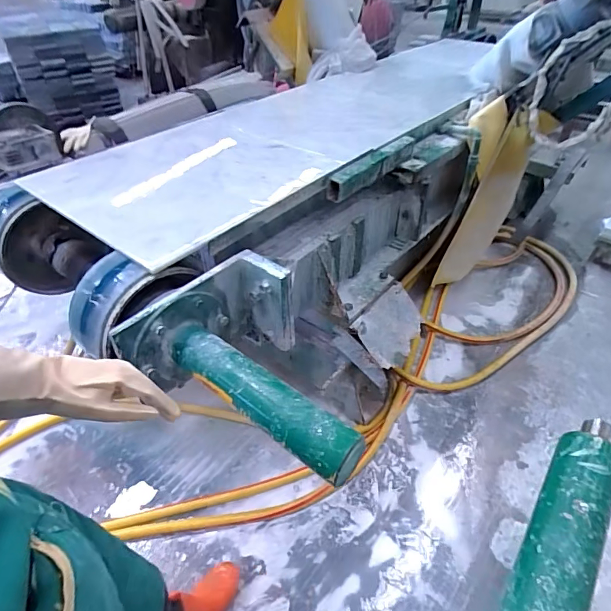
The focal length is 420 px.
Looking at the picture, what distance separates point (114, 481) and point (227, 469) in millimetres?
348

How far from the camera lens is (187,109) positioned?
4.711ft

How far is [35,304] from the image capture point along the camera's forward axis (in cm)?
177.2

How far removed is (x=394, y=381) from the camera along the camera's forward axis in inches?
59.42

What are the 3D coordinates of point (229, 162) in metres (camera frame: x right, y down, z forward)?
(-0.198, -0.375, 1.105)

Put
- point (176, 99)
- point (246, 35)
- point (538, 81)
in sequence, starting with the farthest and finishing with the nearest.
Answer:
1. point (246, 35)
2. point (176, 99)
3. point (538, 81)

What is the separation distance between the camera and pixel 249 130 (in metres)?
1.268

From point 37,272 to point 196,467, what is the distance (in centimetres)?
71.8

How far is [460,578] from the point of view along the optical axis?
1.104 meters

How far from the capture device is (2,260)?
103.2 cm

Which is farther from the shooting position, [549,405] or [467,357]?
[467,357]

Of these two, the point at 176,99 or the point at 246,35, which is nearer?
the point at 176,99

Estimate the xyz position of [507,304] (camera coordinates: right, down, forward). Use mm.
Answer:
(873, -4, 1819)

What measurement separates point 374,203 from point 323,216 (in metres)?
0.198

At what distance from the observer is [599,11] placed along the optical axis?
1128 mm

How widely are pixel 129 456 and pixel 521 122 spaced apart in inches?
63.58

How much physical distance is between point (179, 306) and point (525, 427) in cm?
122.2

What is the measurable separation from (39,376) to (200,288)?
1.367ft

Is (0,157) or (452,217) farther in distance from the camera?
(452,217)

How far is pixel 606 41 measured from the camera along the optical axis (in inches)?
43.96

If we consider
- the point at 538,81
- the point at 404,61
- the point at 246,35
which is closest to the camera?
the point at 538,81

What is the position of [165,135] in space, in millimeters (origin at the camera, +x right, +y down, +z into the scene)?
(-406, -491, 1218)

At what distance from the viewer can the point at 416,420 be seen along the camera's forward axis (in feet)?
4.693
